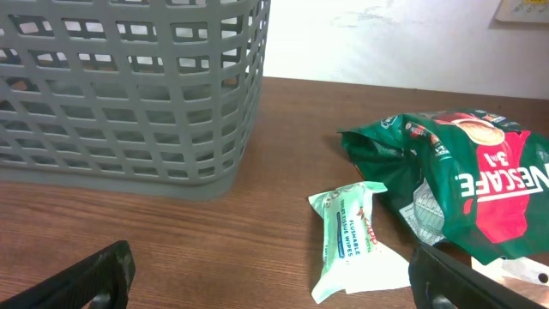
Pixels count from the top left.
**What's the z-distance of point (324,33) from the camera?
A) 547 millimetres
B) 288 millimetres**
A) 547 millimetres

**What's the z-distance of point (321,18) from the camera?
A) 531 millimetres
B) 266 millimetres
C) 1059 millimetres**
A) 531 millimetres

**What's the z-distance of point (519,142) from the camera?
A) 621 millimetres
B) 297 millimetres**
B) 297 millimetres

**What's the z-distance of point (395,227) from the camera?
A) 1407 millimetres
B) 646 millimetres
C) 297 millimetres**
C) 297 millimetres

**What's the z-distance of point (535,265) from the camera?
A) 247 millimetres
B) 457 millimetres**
A) 247 millimetres

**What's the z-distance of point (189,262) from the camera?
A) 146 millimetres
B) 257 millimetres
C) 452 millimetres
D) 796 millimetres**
B) 257 millimetres

